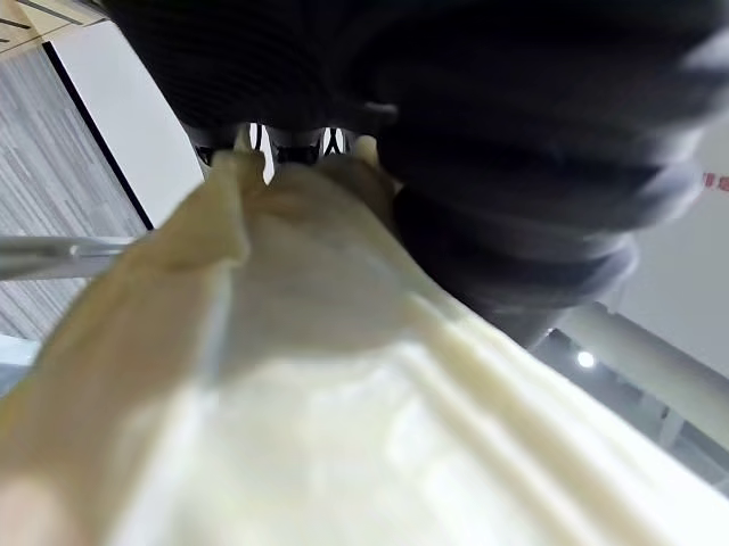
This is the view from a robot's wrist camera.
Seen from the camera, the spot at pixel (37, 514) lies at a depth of 7.5 centimetres.
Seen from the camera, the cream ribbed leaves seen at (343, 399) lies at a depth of 6.8 centimetres.
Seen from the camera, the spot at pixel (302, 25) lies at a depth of 6.7 centimetres.
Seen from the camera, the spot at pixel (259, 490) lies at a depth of 5.8 centimetres.
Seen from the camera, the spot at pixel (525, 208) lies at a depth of 6.1 centimetres.
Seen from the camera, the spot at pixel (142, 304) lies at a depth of 7.2 centimetres.
